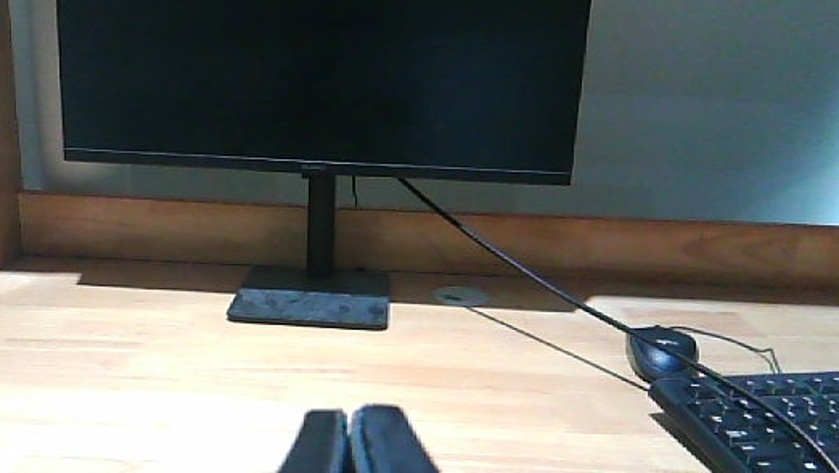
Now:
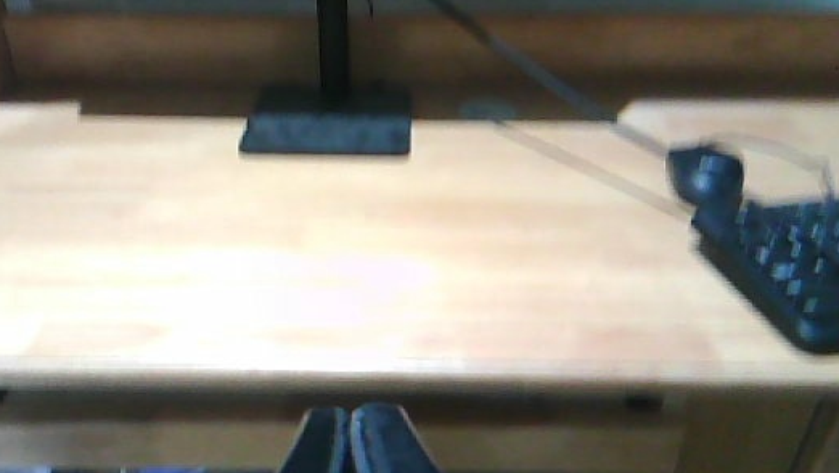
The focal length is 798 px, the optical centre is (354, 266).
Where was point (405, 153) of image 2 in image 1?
[383, 327]
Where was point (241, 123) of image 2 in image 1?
[231, 294]
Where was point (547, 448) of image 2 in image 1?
out of view
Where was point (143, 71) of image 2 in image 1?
[142, 248]
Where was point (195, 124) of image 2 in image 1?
[186, 294]
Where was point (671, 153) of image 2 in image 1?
[631, 331]
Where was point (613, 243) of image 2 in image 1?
[578, 410]
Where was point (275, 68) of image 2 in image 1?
[265, 251]
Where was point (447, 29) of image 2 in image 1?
[424, 224]
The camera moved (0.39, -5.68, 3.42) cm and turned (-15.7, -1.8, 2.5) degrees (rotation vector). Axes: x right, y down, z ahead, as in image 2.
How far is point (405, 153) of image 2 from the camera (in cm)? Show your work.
In image 1: (383, 327)
Lens distortion: small
Without the rotation = (383, 327) rotated by (15.7, 1.8, -2.5) degrees = (407, 104)
Shift in y = 104 - 153 = -49 px
Pixels from centre = 104 - 266 = -162 px
Depth = (focal length · move down - pixels from centre · move ahead) / shift = (798 · (-5.68) - (-162) · 3.42) / (-49) = (-4532.64 - (-554.04)) / (-49) = -3978.6 / (-49) = 81.2 cm
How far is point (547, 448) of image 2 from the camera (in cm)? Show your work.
In image 1: out of view, so can't triangulate
Depth by eye ≈ 58.0 cm
